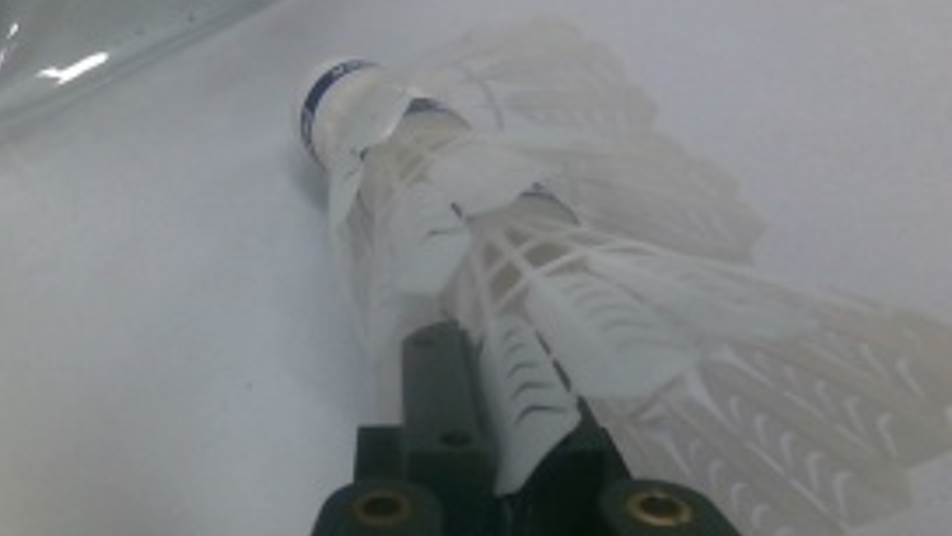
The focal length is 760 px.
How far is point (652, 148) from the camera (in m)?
0.178
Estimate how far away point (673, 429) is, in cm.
11.0
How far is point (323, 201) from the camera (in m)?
0.176
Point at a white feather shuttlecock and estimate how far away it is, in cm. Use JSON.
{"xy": [533, 222], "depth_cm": 11.4}
